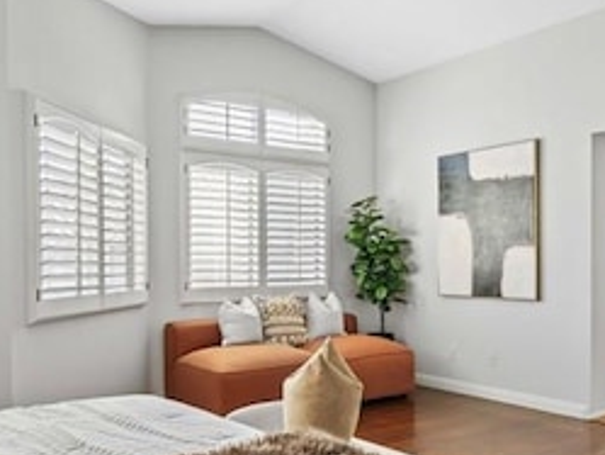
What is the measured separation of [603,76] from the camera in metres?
4.98

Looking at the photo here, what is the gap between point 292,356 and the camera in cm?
494

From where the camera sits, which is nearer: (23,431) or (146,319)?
(23,431)

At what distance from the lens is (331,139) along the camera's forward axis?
658 cm

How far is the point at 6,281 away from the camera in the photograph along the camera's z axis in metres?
3.76

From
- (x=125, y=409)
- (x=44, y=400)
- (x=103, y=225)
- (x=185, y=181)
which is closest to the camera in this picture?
(x=125, y=409)

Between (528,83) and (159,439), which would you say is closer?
(159,439)

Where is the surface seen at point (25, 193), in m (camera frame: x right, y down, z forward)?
(-1.59, -0.18, 3.91)

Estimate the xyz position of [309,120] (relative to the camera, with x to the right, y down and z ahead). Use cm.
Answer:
(6, -97, 647)

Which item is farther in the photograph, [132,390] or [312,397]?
[132,390]

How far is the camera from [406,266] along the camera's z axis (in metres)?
6.46

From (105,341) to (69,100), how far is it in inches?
64.1

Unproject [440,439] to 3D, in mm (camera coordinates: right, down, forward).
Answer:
(897, 1386, 4328)

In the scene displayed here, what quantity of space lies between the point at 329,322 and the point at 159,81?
8.10 feet

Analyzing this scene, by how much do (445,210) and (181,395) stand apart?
2.83m

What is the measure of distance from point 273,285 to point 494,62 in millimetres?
2652

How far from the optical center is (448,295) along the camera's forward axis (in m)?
6.06

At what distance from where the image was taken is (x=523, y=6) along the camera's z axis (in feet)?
16.9

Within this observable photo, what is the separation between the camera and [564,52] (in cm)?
524

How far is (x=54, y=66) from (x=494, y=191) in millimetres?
3488

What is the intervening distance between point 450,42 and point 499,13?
0.61 m

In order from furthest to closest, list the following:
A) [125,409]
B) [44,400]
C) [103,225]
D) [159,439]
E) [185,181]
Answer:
[185,181], [103,225], [44,400], [125,409], [159,439]

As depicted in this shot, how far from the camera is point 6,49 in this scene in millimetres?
3857
